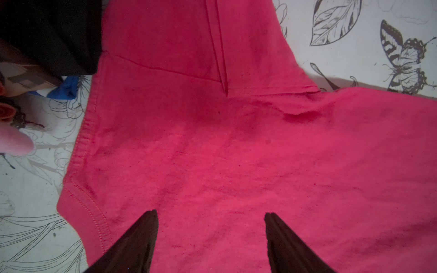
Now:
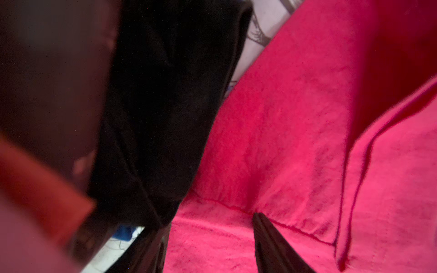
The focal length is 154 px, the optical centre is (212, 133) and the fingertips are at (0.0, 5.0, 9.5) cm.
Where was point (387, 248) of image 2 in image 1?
[249, 67]
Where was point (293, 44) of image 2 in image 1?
out of view
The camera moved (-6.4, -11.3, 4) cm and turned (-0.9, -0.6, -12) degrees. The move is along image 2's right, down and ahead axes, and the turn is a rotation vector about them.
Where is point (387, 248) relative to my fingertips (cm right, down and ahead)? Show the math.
In image 1: (249, 67)
Lens distortion: small
Without the rotation = (249, 67) rotated by (0.9, 0.6, 12) degrees = (264, 73)
Shift in y = 73 - 248 = -175 px
Pixels from centre = 73 - 133 = -60 px
Depth = (focal length * move down - pixels from centre * move ahead) / shift = (154 * (-11.3) - (-60) * 4) / (-175) = (-1740.2 - (-240)) / (-175) = -1500.2 / (-175) = 8.6 cm
Right of the camera ~ 9.8 cm
Down from the camera ~ 6.0 cm
From the fingertips = (right, down, depth) - fingertips = (9.8, 6.0, 8.6) - (0.0, 5.0, 9.5) = (9.8, 1.0, -0.9) cm
Would closing now pinch that exact spot? no
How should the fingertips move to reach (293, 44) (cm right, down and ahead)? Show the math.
In image 1: out of view, so can't triangulate
Estimated depth ~ 8.6 cm
Right of the camera ~ 4.6 cm
Down from the camera ~ -4.7 cm
From the fingertips = (right, down, depth) - fingertips = (4.6, -4.7, 8.6) - (0.0, 5.0, 9.5) = (4.6, -9.7, -0.9) cm
Would closing now pinch that exact spot? no
